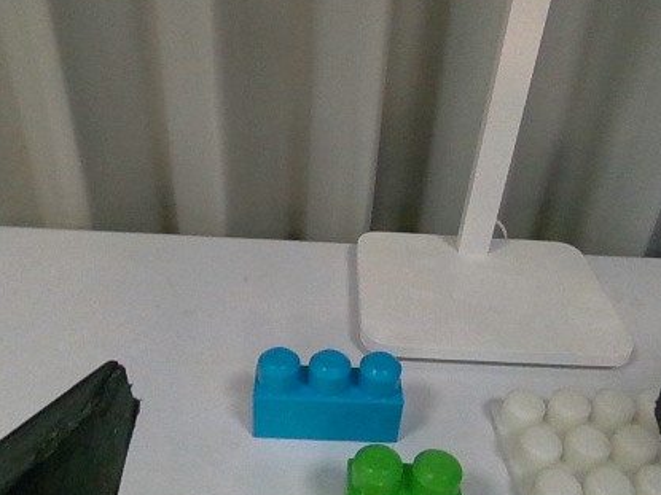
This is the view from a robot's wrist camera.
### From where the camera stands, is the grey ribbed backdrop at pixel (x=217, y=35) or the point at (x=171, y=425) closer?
point at (x=171, y=425)

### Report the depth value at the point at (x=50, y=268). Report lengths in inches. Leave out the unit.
22.8

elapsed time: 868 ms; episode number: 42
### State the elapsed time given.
868 ms

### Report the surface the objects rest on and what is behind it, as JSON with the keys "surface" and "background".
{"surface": "white tabletop", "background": "grey pleated curtain-like fabric"}

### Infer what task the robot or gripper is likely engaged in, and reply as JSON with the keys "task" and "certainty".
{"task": "picking up or arranging toy building bricks on a table", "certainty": "moderate"}

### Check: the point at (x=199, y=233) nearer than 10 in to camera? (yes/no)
no

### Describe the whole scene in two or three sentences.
A blue toy brick with three rounded studs sits on a white tabletop, with a green brick partly visible in front of it and a white studded piece to the right. Behind them, a white post rises from a flat, rounded base, and pleated grey fabric hangs in the background. Dark gripper parts show at the edges of the view.

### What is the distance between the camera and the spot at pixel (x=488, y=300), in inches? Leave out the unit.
21.7

